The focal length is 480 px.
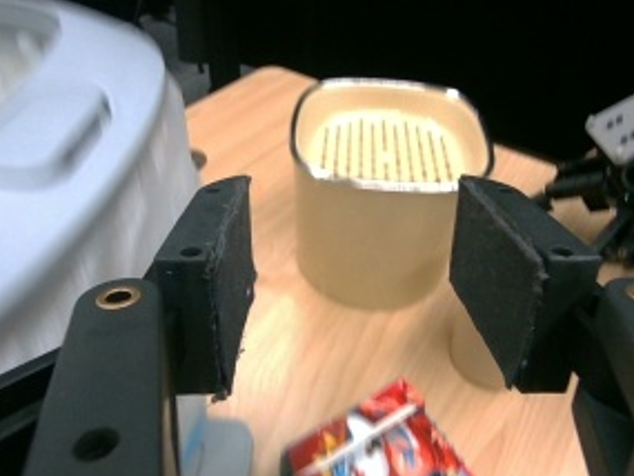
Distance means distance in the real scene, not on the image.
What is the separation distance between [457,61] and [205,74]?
119.7 cm

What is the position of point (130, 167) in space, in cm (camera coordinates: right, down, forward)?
(-4.6, -1.7, 11.8)

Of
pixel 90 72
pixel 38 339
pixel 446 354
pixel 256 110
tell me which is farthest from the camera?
pixel 256 110

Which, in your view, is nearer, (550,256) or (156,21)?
(550,256)

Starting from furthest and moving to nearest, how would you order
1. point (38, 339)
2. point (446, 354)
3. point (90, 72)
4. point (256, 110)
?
point (256, 110) > point (446, 354) > point (90, 72) > point (38, 339)

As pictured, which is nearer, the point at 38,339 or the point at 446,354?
the point at 38,339

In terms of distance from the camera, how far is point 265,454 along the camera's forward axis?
1.007 feet

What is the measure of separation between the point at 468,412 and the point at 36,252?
0.31m

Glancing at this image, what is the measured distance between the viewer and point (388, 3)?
3.978ft

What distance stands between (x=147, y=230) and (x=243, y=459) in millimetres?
190

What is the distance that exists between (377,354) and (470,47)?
980mm

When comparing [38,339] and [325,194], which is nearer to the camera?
[38,339]

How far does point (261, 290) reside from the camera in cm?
40.3

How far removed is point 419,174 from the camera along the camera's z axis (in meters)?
0.35

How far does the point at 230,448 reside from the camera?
27.9 cm

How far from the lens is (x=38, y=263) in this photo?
0.09 m

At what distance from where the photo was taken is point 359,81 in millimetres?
399

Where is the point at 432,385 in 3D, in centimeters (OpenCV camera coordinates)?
(8.3, 10.6, 34.5)

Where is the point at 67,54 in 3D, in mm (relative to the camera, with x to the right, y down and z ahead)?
(-75, -55, 144)

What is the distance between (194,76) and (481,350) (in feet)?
6.36

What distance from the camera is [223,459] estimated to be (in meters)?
0.27

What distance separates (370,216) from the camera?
318 millimetres

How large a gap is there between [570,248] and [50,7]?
0.610 ft
